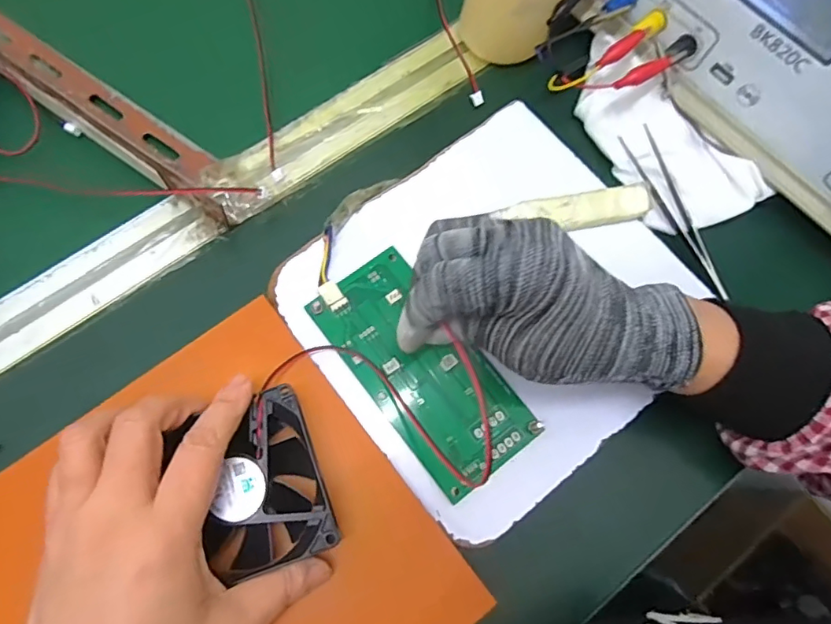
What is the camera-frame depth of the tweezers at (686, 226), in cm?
32.9
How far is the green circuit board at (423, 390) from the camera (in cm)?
29.4
